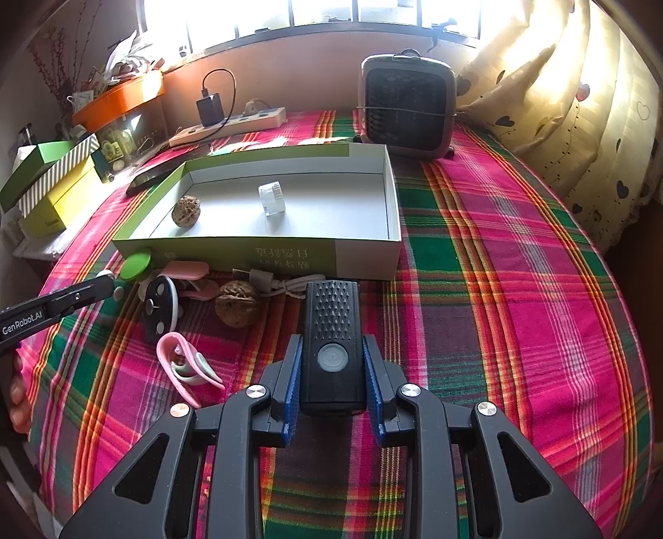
Could you estimate how far the spot at pixel (x=335, y=113) is from the camera?
a: 450 mm b: 311 mm
Answer:
a
What's the distance from my viewpoint to the spot at pixel (x=188, y=251)?
a: 163 mm b: 84 mm
Answer:
a
What distance separates the spot at pixel (x=376, y=192) from the camera?
a: 230 mm b: 153 mm
Answer:
a
Distance of the spot at pixel (x=338, y=327) from the lens?
a: 112 mm b: 209 mm
Answer:
a
What's the camera depth reading for the spot at pixel (x=448, y=74)?
a: 190 mm b: 97 mm c: 371 mm
Answer:
a
Is the spot at pixel (x=126, y=176) in front of the spot at pixel (x=410, y=202), as seen from the camera?
a: No b: Yes
Answer:
a
Between the spot at pixel (x=338, y=327) and the spot at pixel (x=376, y=192), what's the distance?
a: 112 mm b: 162 mm c: 77 mm
Answer:
b
